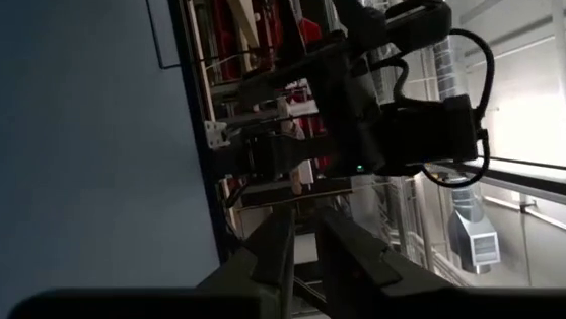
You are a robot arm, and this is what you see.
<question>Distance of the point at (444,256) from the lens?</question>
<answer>4.238 m</answer>
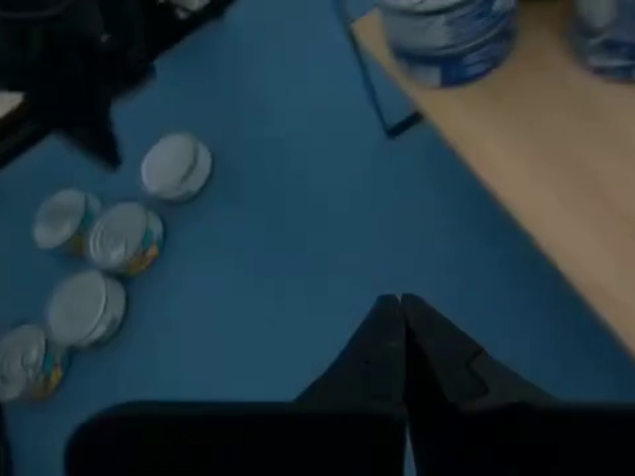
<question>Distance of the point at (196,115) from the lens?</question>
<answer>0.569 m</answer>
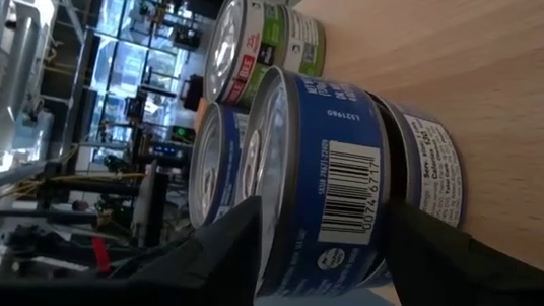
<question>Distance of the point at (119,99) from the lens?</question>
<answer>4.223 m</answer>
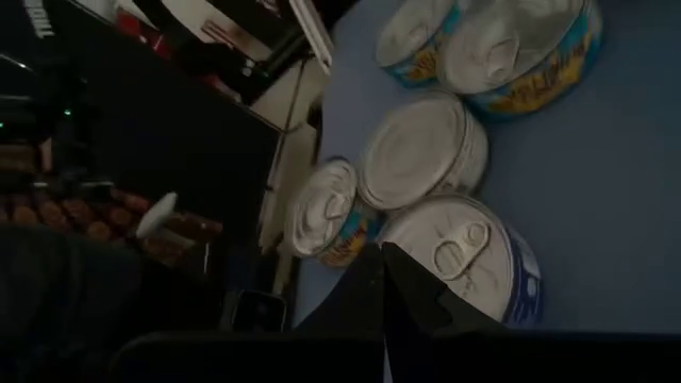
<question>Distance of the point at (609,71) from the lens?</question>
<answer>0.175 m</answer>
